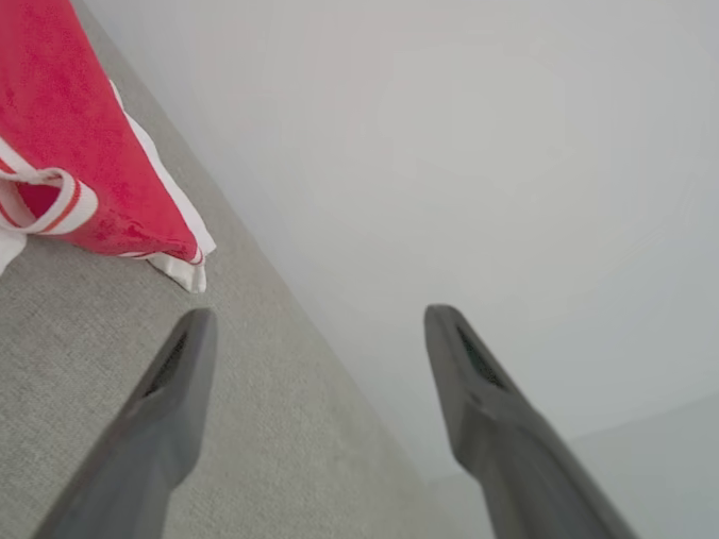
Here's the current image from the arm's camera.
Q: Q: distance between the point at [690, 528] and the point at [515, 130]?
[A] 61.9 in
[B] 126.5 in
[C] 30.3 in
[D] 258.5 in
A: C
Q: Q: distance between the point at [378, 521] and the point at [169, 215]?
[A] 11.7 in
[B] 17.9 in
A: A
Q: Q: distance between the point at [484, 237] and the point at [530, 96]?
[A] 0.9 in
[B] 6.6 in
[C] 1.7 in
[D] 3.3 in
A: B
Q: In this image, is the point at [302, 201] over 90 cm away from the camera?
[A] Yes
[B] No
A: B
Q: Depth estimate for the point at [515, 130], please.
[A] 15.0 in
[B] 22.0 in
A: B
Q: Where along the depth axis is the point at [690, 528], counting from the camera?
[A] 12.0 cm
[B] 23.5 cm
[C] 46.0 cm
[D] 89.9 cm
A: D
